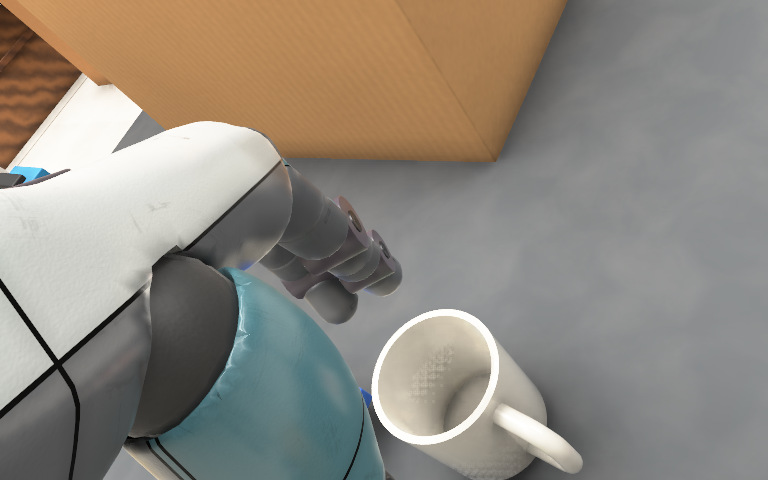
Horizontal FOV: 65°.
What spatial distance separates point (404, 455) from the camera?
1.327 feet

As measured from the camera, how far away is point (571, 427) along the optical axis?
35.7 cm

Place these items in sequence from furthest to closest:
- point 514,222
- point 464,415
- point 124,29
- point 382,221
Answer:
1. point 124,29
2. point 382,221
3. point 514,222
4. point 464,415

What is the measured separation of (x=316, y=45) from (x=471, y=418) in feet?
1.042

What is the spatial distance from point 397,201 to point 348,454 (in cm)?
44.7

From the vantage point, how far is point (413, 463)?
1.305 feet

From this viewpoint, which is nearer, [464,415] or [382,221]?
[464,415]

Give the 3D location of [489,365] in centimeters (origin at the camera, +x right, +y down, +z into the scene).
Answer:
(6.7, 8.0, 38.3)

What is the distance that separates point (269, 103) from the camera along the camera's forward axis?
593 millimetres

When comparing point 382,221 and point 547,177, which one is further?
point 382,221

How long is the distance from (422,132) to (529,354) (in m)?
0.218

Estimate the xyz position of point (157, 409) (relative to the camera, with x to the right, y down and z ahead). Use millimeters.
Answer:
(-34, 25, 90)

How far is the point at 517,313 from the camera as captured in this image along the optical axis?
41.9cm

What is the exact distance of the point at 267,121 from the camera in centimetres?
63.0

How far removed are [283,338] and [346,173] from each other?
0.519m

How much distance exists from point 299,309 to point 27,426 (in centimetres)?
5.0

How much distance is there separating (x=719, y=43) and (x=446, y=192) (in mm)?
237

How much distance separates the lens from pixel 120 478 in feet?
1.770

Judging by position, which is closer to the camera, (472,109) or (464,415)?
(464,415)

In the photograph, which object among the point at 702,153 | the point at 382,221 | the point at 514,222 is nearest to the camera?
the point at 702,153

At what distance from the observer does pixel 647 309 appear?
1.221 feet

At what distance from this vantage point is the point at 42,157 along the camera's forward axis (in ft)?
3.871

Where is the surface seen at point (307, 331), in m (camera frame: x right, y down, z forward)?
(-0.014, 0.016, 0.106)
